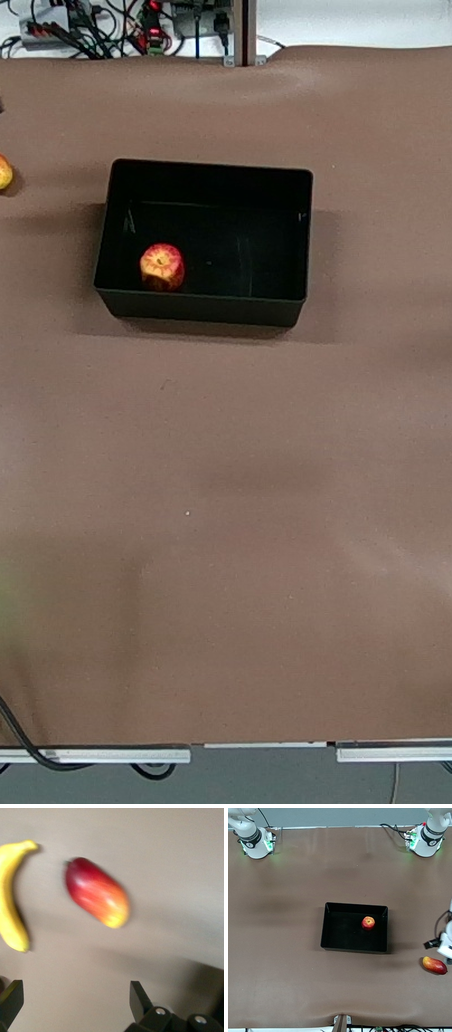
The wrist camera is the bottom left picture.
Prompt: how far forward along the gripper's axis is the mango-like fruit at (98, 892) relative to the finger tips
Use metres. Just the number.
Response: 0.096

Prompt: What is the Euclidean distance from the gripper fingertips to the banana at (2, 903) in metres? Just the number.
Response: 0.211

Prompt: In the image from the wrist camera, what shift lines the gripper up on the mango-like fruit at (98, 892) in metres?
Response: right 0.025, up 0.096

